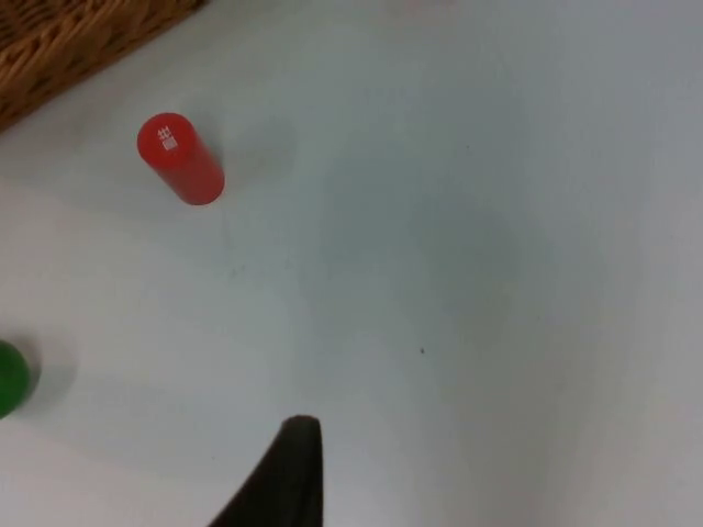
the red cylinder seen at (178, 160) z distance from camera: 33.1 cm
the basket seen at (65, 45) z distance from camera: 34.7 cm
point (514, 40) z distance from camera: 40.4 cm
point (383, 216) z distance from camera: 38.0 cm
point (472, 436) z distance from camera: 34.8 cm
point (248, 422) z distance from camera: 35.5 cm
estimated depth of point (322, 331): 36.5 cm
